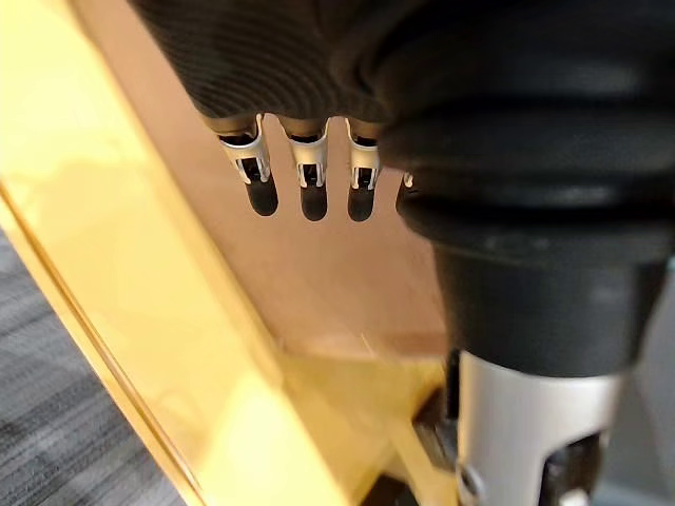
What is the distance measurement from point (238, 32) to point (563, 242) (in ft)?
0.232

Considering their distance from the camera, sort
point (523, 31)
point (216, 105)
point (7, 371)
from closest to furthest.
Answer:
point (523, 31)
point (216, 105)
point (7, 371)

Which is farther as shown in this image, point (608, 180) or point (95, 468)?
point (95, 468)

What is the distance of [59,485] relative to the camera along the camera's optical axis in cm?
49.3

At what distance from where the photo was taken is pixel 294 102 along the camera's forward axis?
84 millimetres

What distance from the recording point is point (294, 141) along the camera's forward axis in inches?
5.33

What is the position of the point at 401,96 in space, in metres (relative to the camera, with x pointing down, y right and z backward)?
(-0.030, 0.010, -0.057)

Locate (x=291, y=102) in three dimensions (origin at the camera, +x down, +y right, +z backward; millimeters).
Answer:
(-43, -15, -84)

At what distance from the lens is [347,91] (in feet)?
0.238

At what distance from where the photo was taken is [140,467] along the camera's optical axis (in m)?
0.581

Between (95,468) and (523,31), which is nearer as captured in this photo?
(523,31)

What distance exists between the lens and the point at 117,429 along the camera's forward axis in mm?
565

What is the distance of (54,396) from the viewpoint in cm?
51.8

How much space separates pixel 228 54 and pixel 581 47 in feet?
0.218

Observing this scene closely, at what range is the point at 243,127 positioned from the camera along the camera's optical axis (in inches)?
4.23

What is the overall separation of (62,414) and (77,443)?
0.175 ft

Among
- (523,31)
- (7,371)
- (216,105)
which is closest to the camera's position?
(523,31)

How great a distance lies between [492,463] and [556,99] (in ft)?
0.214

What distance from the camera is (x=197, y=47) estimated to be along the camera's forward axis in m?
0.070

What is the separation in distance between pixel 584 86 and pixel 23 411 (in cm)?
74.2

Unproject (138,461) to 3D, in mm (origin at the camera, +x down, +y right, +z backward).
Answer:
(356, -377, -580)

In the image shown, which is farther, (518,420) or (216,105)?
(216,105)
